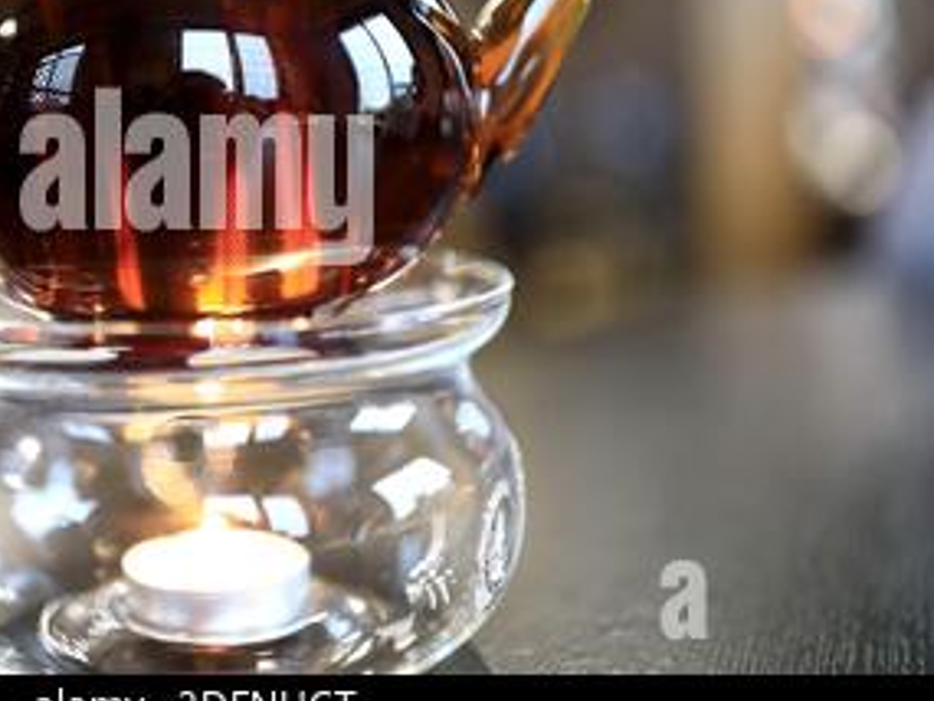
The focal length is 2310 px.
How far is the tealight candle at <217, 587> from me, looking through this camera?
=> 49.6 cm
Along its longest axis, how long is the tealight candle at <217, 587>?
=> 3.9 cm
The glass teapot at <185, 73> from the tealight candle at <217, 587>, distance?
=> 11.4 cm
Along the viewing direction, how far away is the glass teapot at <185, 73>?
=> 46.2 cm
